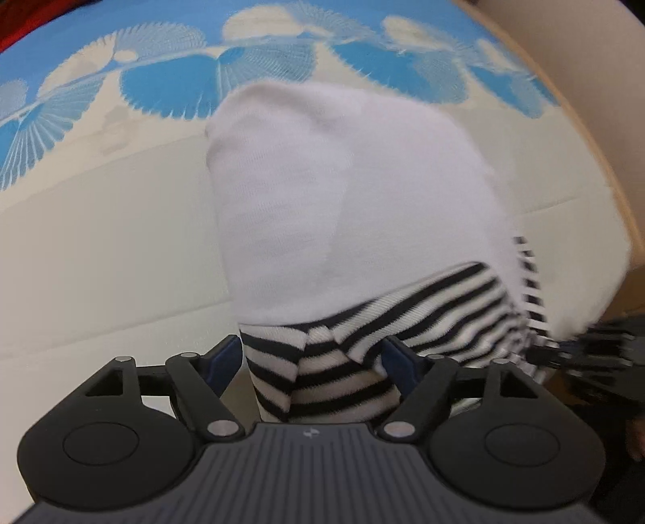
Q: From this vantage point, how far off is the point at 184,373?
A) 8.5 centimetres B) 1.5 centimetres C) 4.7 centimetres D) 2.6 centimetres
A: A)
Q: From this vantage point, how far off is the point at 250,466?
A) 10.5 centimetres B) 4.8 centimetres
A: B)
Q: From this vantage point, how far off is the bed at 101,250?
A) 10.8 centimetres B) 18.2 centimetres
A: B)
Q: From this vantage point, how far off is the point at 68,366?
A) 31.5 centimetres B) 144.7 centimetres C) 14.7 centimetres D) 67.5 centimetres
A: C)
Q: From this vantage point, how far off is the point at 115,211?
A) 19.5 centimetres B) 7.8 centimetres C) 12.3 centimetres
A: A)
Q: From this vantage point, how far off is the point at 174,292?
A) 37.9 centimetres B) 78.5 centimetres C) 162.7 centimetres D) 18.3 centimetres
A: D)
